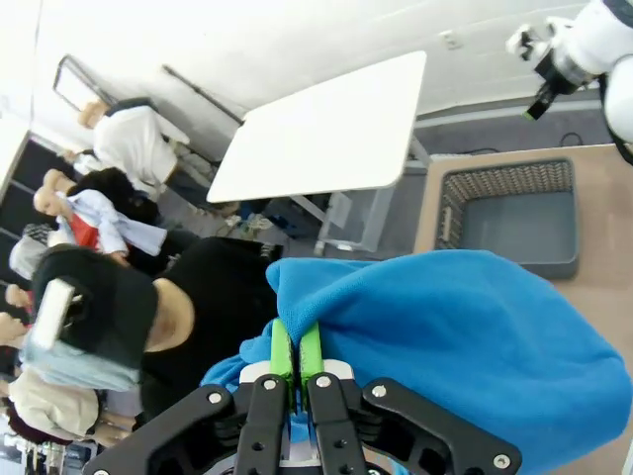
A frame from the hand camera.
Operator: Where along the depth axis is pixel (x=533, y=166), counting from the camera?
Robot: 24.9 inches
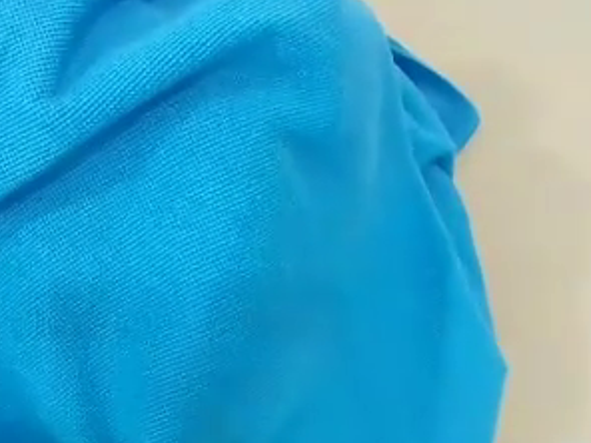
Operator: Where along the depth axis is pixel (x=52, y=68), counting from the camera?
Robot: 4.8 inches
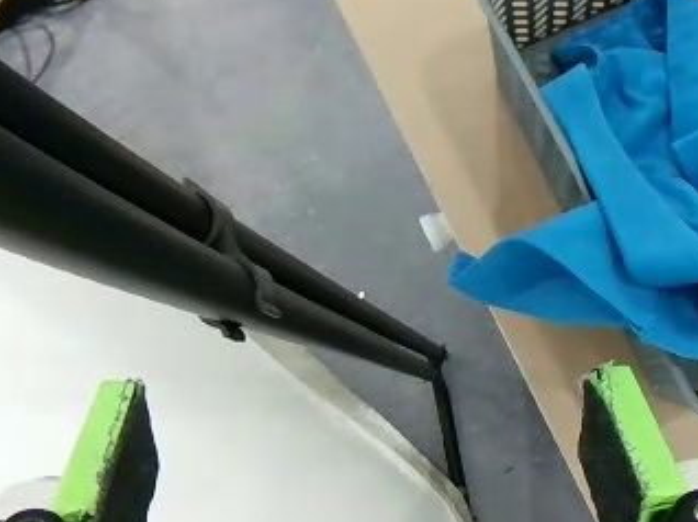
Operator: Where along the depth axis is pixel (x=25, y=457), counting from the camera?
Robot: 20.0 inches
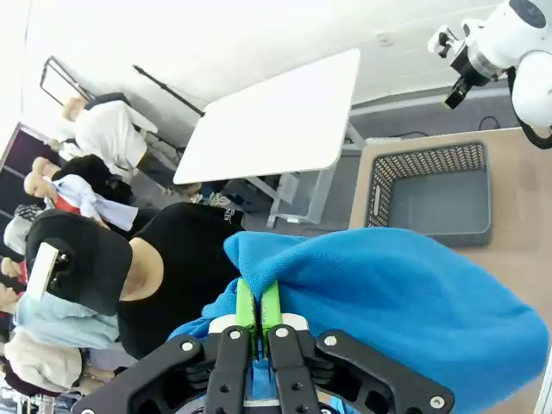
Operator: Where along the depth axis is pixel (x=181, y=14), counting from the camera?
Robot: 70.0 inches
